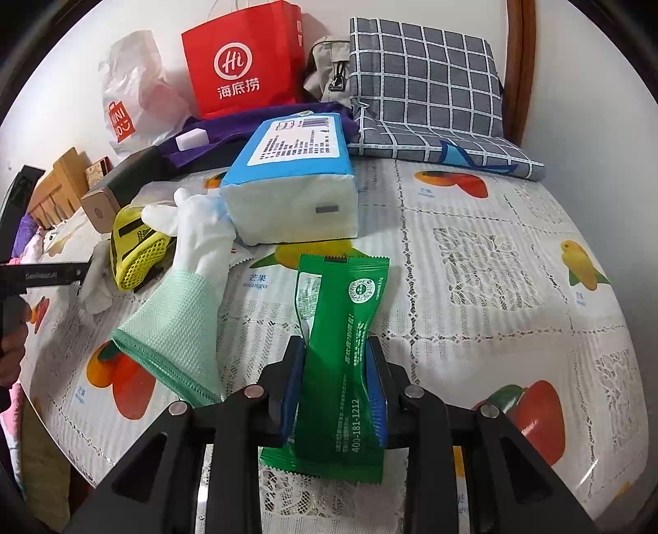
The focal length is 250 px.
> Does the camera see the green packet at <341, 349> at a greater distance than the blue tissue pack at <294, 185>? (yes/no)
No.
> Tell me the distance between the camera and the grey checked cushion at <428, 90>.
306mm.
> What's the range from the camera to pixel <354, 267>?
141mm.
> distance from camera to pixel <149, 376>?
118mm.
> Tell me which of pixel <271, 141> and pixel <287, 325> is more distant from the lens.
Pixel <271, 141>.
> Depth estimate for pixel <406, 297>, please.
148mm.
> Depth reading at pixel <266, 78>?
360mm.
